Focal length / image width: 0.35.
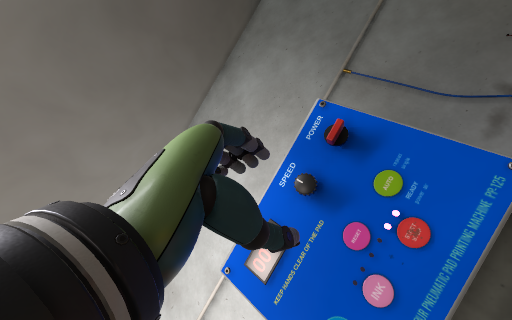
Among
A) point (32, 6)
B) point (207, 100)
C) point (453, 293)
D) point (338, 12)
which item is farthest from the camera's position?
point (207, 100)

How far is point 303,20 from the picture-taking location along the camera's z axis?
58.50 inches

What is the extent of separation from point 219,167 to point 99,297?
0.553 feet

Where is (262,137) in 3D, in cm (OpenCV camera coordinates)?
(4.7, -16.1, 138.8)

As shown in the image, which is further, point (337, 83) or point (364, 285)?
point (337, 83)

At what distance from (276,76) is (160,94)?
0.87 m

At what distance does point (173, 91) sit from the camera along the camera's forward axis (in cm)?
148.0

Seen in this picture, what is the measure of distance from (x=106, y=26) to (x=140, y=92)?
0.38 metres

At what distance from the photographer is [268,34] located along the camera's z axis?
160.0cm

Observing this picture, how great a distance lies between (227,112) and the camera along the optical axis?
62.28 inches

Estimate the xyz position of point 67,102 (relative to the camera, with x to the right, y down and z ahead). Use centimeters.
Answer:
(-102.2, -31.2, 104.9)

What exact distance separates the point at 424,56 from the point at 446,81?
190 millimetres

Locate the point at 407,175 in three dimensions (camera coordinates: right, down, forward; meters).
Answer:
(0.192, 0.020, 0.245)

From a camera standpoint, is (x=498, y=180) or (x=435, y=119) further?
(x=435, y=119)

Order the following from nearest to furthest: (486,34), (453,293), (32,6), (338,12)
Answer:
1. (453,293)
2. (32,6)
3. (486,34)
4. (338,12)

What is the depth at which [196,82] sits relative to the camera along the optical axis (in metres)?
1.60

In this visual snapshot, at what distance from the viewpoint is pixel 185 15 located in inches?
51.58

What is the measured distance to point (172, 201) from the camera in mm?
78

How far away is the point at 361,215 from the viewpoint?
255mm

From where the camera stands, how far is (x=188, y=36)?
138.6 centimetres

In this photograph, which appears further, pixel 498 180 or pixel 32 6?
pixel 32 6

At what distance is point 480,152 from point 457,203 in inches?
2.55

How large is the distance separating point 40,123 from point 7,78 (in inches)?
8.84
